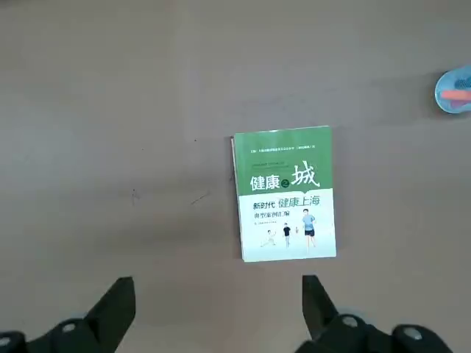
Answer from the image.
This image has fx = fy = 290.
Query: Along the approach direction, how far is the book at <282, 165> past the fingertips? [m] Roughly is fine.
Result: 0.36 m.
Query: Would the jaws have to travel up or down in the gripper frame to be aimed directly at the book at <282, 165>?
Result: Up.
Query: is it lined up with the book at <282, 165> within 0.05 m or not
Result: No.
